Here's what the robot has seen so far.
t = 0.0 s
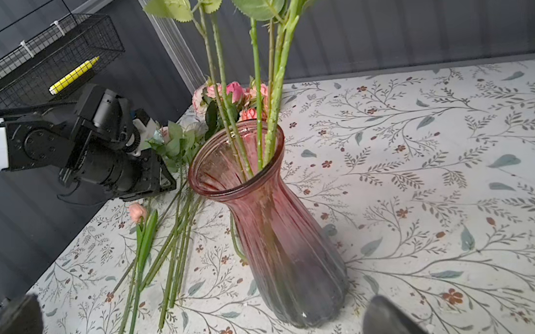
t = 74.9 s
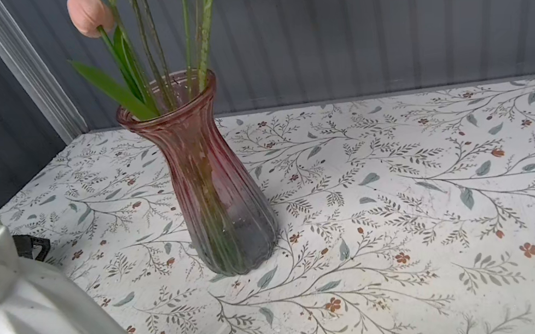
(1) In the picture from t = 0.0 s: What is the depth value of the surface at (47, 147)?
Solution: 36.5 centimetres
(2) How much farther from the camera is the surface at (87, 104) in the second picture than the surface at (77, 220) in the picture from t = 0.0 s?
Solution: 17.6 centimetres
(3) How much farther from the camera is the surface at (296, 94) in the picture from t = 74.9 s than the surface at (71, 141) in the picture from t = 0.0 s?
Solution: 36.6 centimetres
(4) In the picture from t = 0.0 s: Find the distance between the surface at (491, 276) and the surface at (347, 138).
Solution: 27.0 centimetres
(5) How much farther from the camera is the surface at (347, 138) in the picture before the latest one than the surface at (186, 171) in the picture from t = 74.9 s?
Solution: 21.6 centimetres
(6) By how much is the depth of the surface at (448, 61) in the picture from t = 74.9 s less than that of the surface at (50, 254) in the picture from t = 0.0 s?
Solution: 12.6 centimetres
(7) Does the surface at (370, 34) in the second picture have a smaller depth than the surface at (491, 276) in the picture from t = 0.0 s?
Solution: no
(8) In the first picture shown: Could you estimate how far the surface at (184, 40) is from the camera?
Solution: 93.9 centimetres
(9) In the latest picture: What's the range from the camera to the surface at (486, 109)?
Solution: 52.2 centimetres
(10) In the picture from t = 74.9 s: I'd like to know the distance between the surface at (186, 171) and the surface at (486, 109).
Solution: 44.4 centimetres
